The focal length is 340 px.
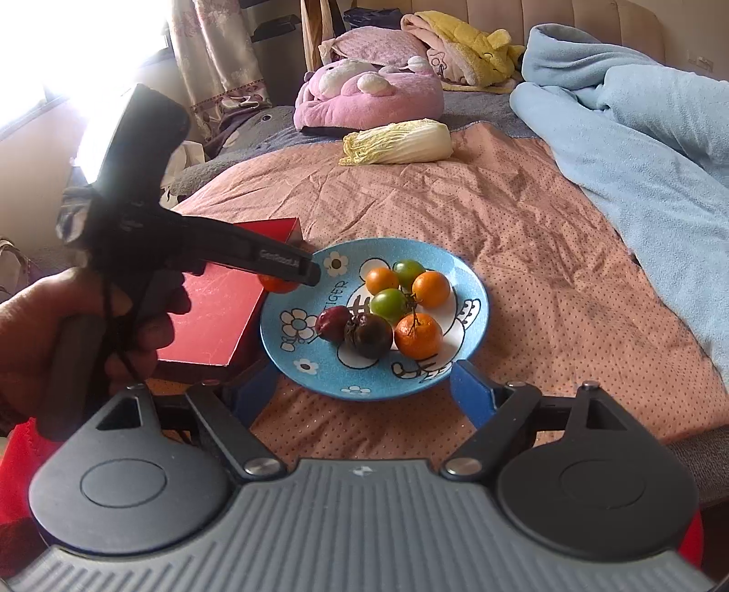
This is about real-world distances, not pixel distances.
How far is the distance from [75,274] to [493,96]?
4.134 ft

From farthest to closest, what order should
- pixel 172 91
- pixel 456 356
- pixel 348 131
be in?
pixel 172 91 → pixel 348 131 → pixel 456 356

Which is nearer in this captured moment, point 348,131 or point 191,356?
point 191,356

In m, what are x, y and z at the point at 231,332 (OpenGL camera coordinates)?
(-0.133, -0.047, -0.322)

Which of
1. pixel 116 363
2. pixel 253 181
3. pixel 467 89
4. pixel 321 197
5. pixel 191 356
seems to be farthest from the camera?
pixel 467 89

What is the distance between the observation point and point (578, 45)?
0.500 meters

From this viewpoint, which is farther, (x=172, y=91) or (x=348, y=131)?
(x=172, y=91)

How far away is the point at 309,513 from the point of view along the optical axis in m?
0.044

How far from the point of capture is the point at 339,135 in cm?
71.9

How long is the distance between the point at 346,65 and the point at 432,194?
1.639 ft

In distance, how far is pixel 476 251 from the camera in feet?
1.212

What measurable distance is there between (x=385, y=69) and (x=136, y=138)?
0.786 metres

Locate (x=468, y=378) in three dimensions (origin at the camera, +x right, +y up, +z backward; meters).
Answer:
(0.039, -0.034, -0.118)

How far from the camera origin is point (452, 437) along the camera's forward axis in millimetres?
211

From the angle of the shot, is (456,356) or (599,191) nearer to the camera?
(456,356)

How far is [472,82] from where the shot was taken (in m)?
1.038

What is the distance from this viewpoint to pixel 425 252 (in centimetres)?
35.8

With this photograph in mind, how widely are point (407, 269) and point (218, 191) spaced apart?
0.455 meters

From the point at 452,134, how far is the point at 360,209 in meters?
0.318

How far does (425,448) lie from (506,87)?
1.295m

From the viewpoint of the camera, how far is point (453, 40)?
1.009m

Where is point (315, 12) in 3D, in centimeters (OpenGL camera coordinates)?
(-21.7, 123.9, -116.6)

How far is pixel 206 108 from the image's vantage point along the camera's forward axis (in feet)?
4.826
